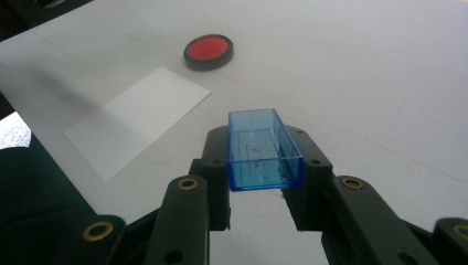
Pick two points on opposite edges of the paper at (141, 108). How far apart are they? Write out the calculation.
Real span ≈ 14.7 cm
Endpoints: (84, 157), (181, 76)
Apparent span = √((181 - 84)² + (157 - 76)²) = 126 px
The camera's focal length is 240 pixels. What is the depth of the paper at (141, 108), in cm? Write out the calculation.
Depth = focal length × real span / apparent span = 240 × 14.7 / 126 = 28.0 cm
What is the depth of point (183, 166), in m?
0.228
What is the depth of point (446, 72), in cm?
25.5
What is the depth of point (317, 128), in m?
0.234
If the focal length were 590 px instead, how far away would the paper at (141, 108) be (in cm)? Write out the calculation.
Depth = focal length × real span / apparent span = 590 × 14.7 / 126 = 68.8 cm
